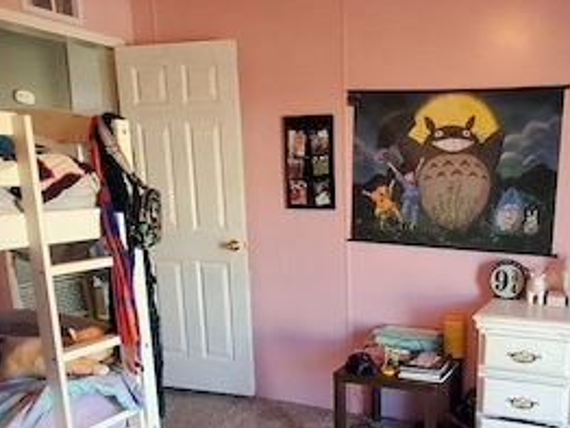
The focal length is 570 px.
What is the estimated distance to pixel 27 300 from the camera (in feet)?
11.9

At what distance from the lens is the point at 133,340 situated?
2.38 m

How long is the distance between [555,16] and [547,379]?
5.71 ft

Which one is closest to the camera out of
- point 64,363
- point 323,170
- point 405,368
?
point 64,363

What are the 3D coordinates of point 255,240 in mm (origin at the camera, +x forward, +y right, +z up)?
(3542, -139, -180)

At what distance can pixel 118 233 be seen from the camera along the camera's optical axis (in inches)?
92.8

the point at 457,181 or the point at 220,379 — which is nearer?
the point at 457,181

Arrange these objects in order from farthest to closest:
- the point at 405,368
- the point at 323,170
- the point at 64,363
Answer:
the point at 323,170 > the point at 405,368 > the point at 64,363

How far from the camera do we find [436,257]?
9.87 feet

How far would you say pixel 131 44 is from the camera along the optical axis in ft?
12.5

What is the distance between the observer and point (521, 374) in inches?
94.0

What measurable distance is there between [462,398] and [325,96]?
6.03ft

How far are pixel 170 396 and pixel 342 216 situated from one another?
1656 mm

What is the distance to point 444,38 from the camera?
2.93 m

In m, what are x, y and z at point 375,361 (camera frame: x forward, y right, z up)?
(2.86, 0.48, -0.78)

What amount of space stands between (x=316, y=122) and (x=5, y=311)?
1833 millimetres

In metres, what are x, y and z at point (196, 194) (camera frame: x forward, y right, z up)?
(3.65, -0.48, 0.09)

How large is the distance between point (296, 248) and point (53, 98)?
259cm

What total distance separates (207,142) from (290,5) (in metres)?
0.90

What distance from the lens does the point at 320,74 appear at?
10.7 ft

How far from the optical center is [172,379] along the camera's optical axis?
12.6 feet

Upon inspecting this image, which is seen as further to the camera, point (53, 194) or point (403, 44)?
point (403, 44)

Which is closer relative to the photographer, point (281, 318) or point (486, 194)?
point (486, 194)
